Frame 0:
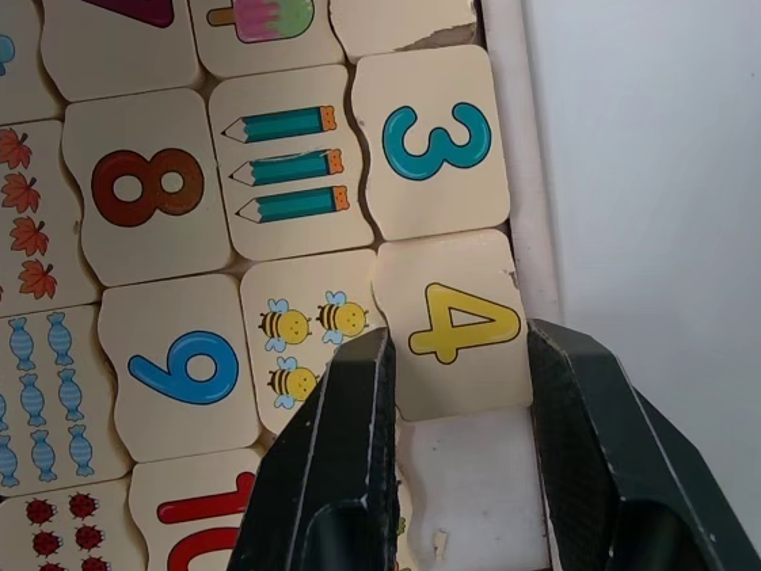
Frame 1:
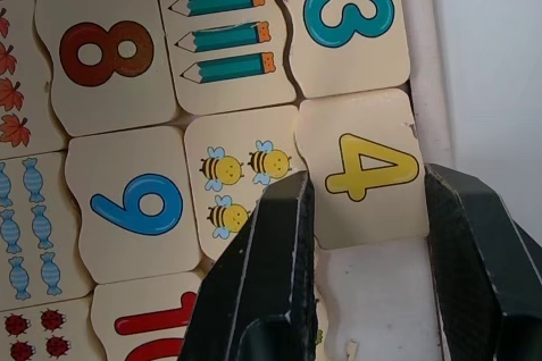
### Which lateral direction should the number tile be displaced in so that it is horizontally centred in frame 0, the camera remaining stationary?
Right.

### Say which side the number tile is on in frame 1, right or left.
Left.

